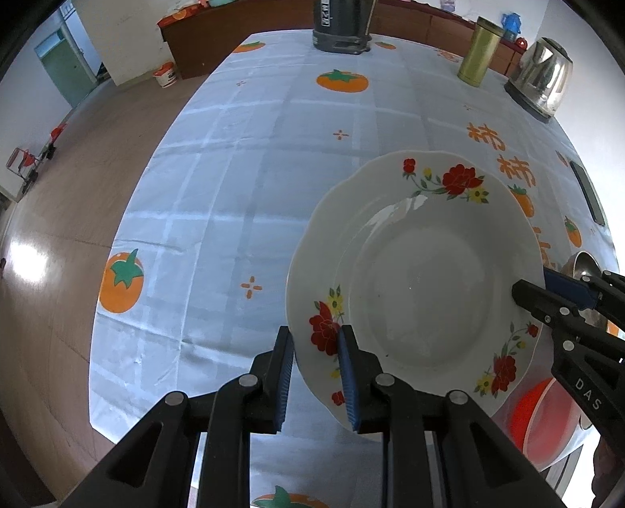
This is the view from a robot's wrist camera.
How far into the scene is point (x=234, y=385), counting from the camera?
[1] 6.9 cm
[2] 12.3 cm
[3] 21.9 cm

1

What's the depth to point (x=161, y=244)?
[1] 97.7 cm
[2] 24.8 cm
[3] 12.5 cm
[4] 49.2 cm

2

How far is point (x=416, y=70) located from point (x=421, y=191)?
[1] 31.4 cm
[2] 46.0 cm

2

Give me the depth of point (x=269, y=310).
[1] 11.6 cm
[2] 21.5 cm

2

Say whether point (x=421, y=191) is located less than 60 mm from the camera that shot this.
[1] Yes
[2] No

2

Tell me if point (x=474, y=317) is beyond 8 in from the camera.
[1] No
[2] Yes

1

